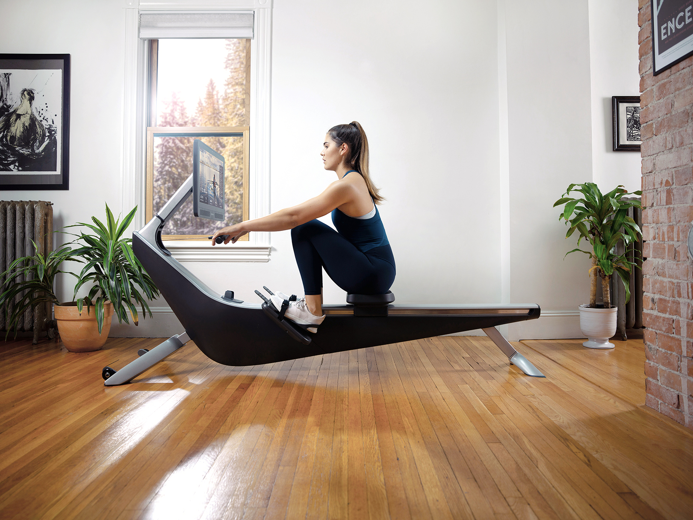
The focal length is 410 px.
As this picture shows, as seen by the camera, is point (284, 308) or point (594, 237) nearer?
point (284, 308)

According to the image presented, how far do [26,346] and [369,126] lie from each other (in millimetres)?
2779

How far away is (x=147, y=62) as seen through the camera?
10.3ft

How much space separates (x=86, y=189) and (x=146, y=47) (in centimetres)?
117

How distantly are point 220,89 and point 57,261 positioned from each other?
5.50 feet

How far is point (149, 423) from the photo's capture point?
1.47 metres

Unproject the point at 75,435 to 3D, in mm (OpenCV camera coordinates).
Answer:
(-891, 577, 1372)

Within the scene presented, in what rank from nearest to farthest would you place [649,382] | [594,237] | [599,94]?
1. [649,382]
2. [594,237]
3. [599,94]

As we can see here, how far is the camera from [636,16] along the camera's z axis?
319cm

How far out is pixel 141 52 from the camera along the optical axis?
310cm

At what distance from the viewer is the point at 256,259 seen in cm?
305

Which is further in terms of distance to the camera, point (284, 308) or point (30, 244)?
point (30, 244)

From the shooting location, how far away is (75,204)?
121 inches

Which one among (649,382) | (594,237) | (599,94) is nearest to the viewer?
(649,382)

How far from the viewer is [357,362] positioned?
235 cm

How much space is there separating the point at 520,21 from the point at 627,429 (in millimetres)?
2745

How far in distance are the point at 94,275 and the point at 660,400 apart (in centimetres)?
313

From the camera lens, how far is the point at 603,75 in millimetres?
3086

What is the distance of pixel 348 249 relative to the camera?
69.0 inches

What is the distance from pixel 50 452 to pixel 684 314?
2.08 metres

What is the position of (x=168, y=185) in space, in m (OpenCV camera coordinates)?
(-1.37, -0.57, 3.17)

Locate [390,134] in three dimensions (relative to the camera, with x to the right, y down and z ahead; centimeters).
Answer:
(33, -94, 301)

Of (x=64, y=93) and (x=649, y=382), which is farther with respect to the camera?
(x=64, y=93)
